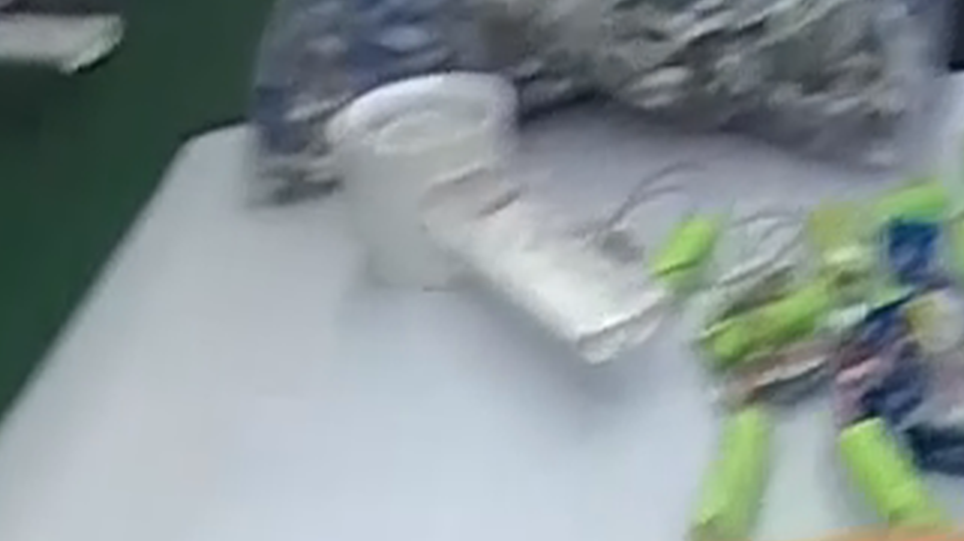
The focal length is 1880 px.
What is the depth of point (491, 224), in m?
0.618
